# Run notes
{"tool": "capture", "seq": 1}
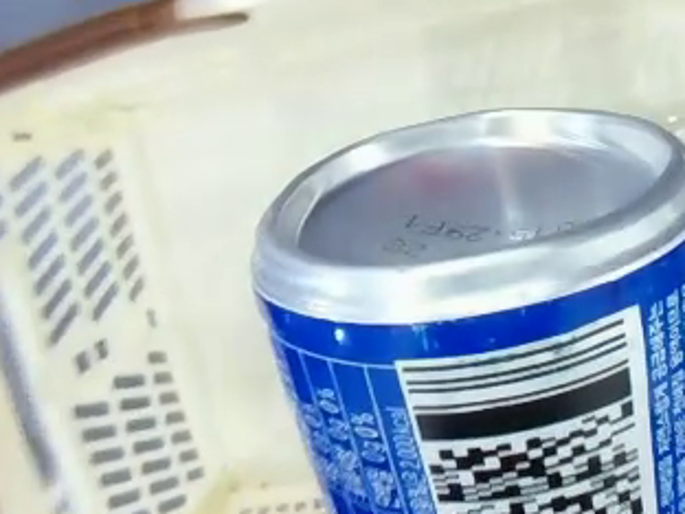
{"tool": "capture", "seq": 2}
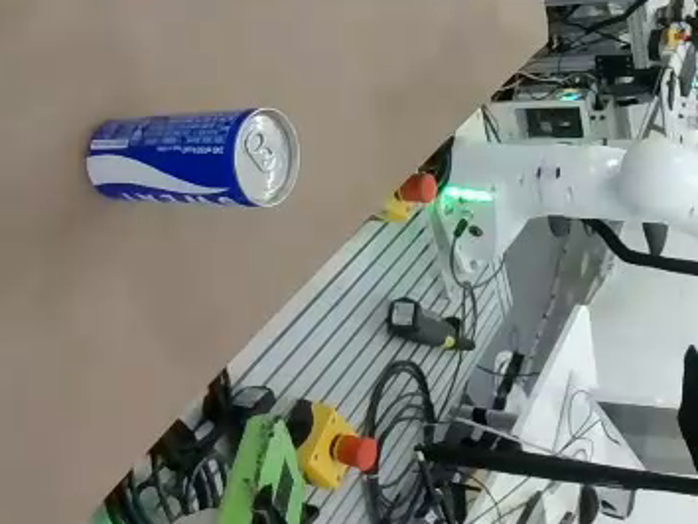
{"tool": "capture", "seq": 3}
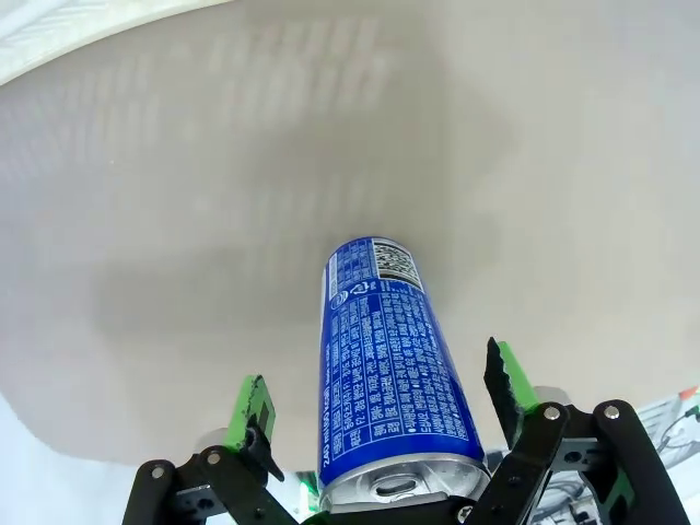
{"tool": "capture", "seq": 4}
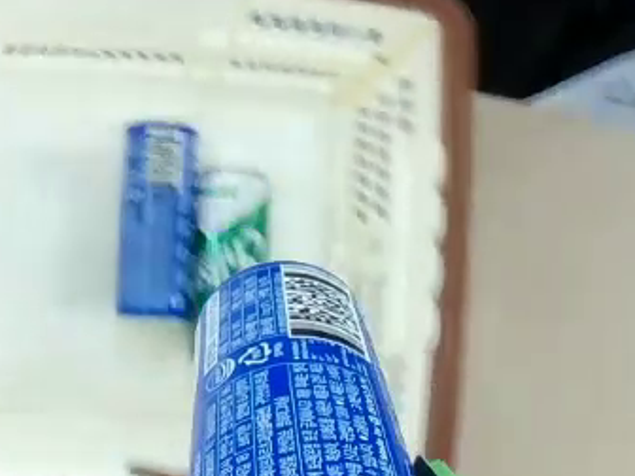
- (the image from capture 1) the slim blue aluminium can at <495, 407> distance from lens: 0.075 meters.
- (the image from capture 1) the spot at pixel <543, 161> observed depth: 0.090 meters.
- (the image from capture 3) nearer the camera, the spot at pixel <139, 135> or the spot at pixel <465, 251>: The spot at pixel <139, 135>.
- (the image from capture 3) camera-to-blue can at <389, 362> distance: 0.114 meters.
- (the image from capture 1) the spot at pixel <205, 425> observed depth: 0.461 meters.
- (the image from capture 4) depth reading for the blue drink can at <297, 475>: 0.114 meters.
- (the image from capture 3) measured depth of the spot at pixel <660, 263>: 0.220 meters.
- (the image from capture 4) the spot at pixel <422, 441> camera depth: 0.332 meters.
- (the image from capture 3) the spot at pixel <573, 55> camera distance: 0.158 meters.
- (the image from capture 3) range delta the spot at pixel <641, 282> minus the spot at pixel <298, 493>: -0.195 meters.
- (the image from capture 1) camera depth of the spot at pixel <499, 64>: 0.382 meters.
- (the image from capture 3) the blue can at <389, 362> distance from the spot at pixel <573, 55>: 0.175 meters.
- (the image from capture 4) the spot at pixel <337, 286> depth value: 0.187 meters.
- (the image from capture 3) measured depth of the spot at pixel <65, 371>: 0.244 meters.
